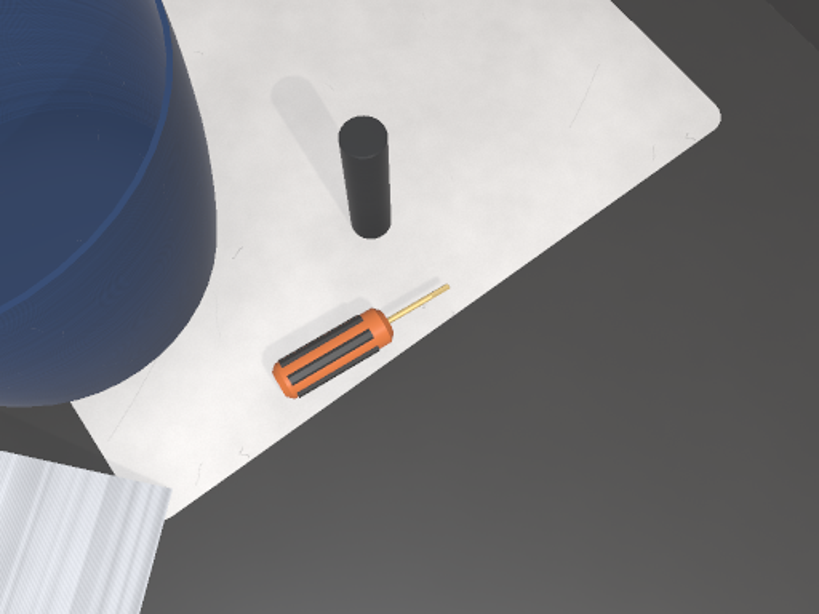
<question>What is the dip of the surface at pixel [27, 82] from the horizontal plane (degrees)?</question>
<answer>79 deg</answer>
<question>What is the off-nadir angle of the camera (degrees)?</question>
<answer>19 deg</answer>
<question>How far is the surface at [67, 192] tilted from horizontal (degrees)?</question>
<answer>0 deg</answer>
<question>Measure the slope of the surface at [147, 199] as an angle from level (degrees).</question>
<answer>89 deg</answer>
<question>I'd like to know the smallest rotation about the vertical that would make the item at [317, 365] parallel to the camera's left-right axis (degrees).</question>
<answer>32 deg</answer>
